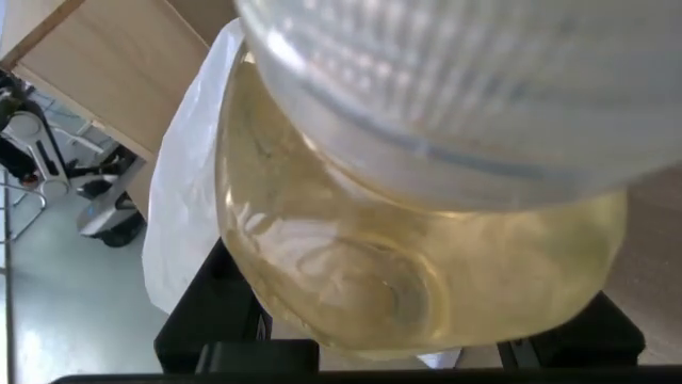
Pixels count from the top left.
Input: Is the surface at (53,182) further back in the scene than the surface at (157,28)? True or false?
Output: True
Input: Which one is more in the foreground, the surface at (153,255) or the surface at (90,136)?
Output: surface at (153,255)
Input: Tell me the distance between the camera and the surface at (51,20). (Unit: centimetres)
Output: 56.3
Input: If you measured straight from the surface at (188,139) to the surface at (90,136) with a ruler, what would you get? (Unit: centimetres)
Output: 284.1
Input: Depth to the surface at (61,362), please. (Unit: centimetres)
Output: 158.9
